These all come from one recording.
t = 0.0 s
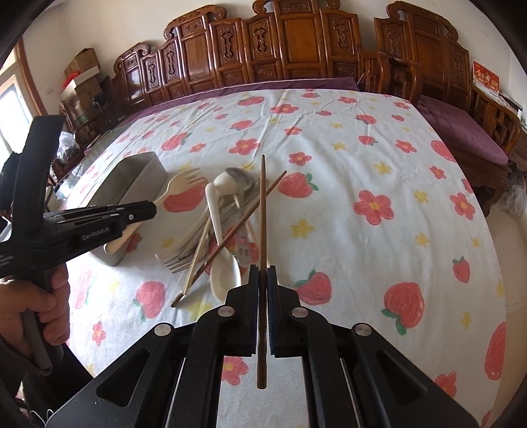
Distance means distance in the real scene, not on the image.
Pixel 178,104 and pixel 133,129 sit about 23.5 inches from each other.
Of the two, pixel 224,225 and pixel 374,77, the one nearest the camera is pixel 224,225.
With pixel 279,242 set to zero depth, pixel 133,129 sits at 16.4 inches.
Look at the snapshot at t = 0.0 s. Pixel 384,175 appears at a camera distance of 10.0 inches.
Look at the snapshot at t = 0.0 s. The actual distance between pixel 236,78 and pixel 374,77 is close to 34.3 inches.
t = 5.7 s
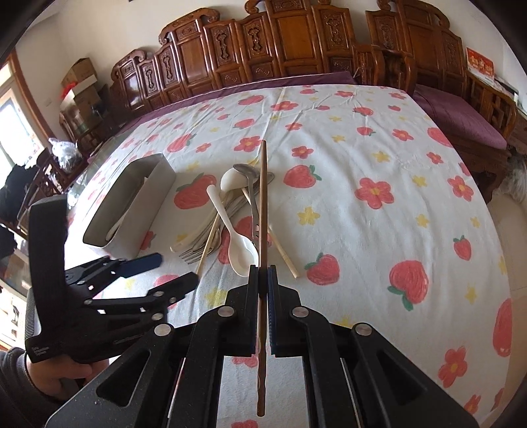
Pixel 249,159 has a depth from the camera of 13.2 inches.
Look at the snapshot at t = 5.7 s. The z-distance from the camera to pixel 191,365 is 2.0 inches.
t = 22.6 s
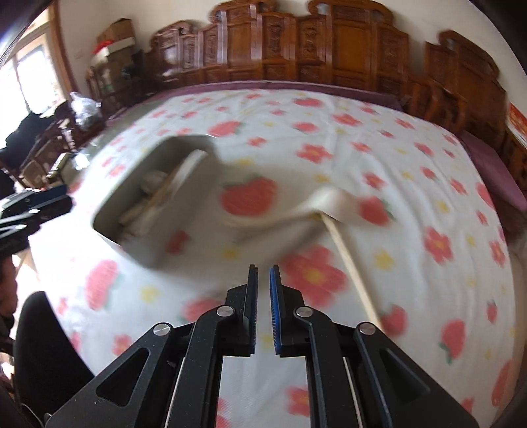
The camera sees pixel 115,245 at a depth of 7.4 inches.
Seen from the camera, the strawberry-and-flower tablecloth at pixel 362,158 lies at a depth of 12.0 inches.
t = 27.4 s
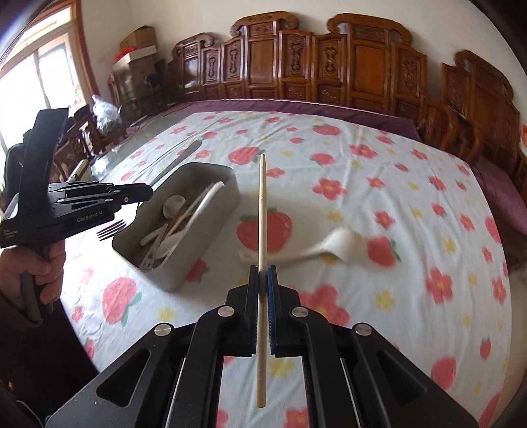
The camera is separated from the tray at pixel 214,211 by 10.8 inches.
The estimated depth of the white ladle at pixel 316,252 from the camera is 9.8 inches.
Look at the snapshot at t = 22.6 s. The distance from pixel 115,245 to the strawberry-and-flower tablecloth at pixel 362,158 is 15.1 inches.
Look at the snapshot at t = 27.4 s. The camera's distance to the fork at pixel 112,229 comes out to 8.3 inches.
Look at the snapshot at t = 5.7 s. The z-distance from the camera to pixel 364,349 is 2.2 inches.
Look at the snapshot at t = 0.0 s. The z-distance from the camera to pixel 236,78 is 42.0 inches.
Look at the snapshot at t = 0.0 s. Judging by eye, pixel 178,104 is 42.6 inches from the camera.
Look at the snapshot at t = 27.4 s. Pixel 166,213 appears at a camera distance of 12.5 inches.
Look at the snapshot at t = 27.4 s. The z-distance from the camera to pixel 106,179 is 19.8 inches.
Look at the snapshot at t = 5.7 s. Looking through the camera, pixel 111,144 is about 29.7 inches away.
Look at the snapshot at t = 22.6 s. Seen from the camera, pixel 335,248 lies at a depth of 8.4 inches.
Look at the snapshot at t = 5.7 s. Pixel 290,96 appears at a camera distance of 19.0 inches.
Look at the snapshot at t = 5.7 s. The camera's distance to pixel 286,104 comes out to 17.7 inches.
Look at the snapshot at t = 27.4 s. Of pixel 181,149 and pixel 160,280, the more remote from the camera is pixel 181,149.
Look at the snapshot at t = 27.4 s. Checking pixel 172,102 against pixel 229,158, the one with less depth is pixel 229,158.
